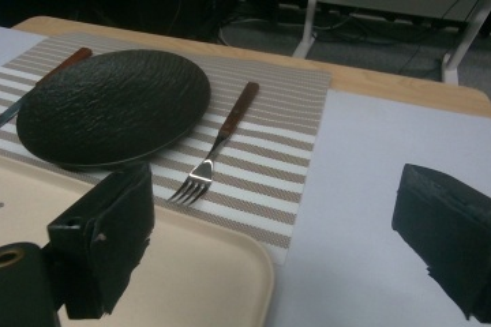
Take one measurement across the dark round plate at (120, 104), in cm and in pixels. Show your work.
True size ≈ 20.3 cm
Edge pixels: (18, 135), (207, 83)
Apparent size = √((207 − 18)² + (135 − 83)²) = 196 px
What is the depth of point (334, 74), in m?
0.437
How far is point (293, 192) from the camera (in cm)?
27.4
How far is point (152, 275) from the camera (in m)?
0.222
